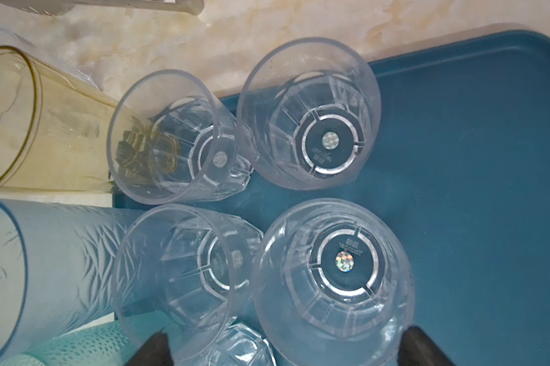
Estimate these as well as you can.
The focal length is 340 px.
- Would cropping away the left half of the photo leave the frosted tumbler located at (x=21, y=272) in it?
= no
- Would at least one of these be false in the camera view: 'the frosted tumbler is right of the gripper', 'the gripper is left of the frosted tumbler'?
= yes
